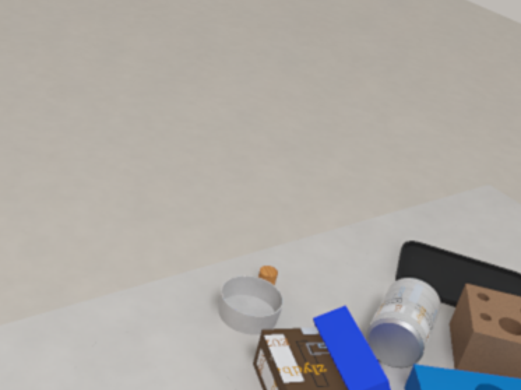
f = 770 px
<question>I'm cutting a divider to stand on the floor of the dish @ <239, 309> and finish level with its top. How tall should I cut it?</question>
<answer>3.1 cm</answer>
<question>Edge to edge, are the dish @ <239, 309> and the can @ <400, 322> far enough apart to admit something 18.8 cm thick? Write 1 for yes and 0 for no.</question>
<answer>0</answer>
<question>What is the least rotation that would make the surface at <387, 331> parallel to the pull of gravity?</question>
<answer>0°</answer>
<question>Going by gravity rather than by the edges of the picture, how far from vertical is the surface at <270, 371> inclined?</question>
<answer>1°</answer>
